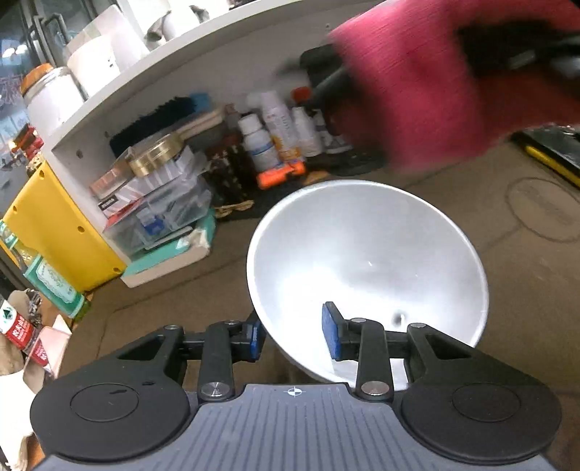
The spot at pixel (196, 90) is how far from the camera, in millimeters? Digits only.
367
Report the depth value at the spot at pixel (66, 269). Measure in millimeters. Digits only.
321
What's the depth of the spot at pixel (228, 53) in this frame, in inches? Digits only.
13.4
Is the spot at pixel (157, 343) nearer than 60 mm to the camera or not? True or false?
False.
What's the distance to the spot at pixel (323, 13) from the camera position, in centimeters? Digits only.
31.6
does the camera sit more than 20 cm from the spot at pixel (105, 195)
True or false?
True.
